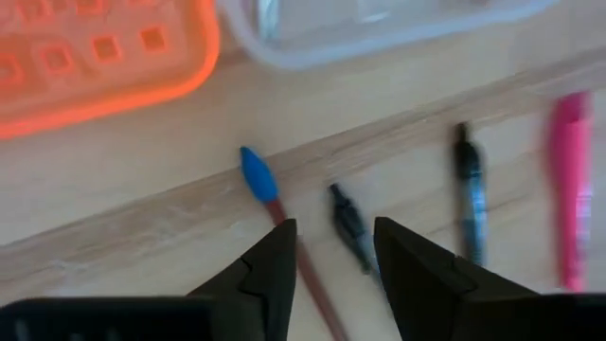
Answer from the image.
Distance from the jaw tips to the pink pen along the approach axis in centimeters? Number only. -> 9
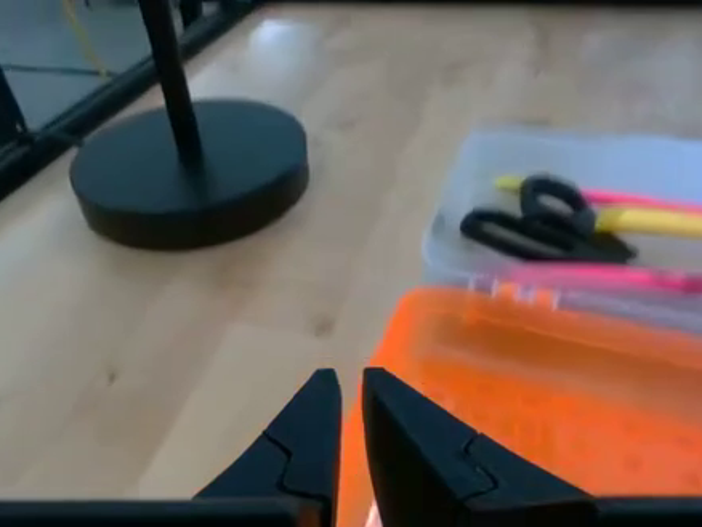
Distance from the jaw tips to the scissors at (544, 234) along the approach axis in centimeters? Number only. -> 16
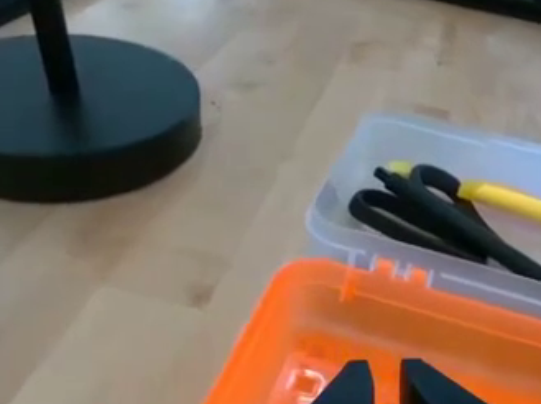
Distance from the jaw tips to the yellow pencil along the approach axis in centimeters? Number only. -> 20
